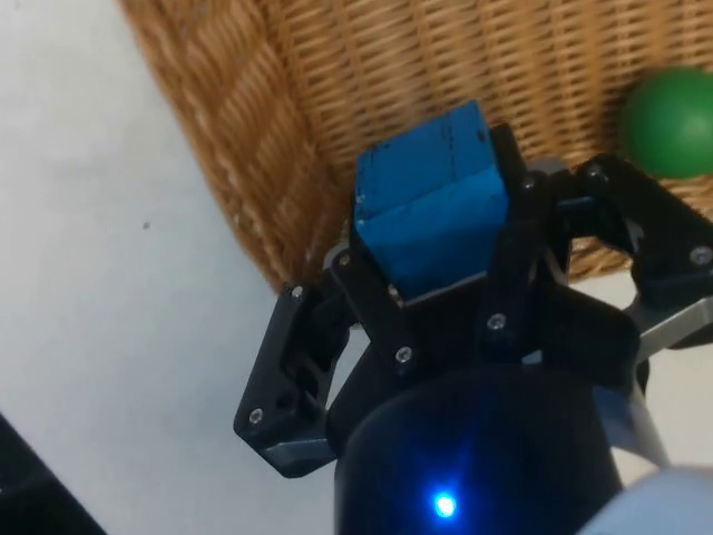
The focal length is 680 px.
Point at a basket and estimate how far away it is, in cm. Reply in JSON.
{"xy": [281, 88], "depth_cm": 28.4}
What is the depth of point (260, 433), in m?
0.16
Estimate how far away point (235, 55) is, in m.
0.26
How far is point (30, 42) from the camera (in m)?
0.30
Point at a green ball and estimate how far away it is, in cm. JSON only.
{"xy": [666, 117], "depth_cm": 25.7}
